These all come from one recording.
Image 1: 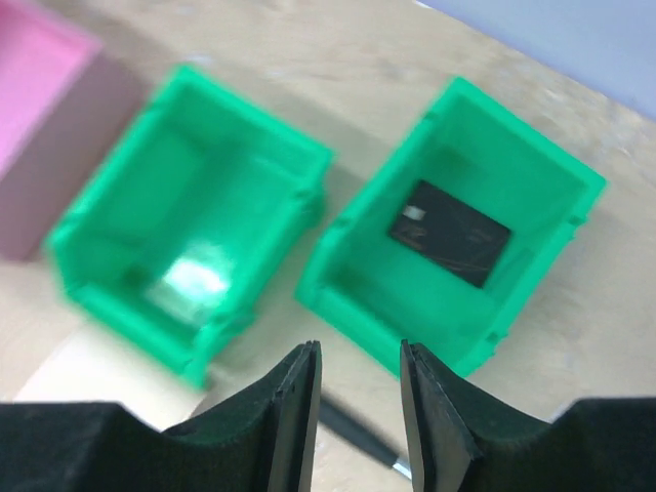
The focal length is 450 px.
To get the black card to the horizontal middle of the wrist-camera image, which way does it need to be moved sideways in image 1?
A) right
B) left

B)

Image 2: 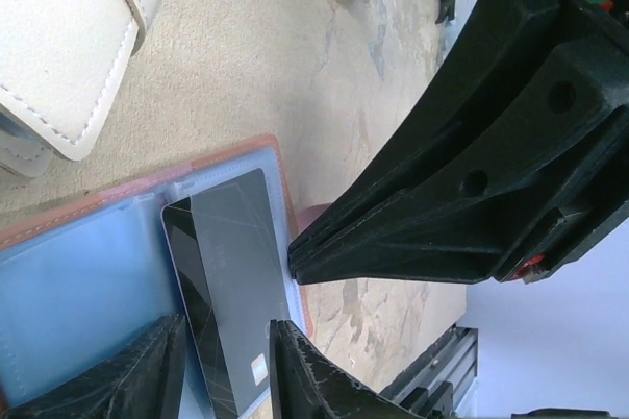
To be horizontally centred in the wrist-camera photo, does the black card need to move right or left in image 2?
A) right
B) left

A)

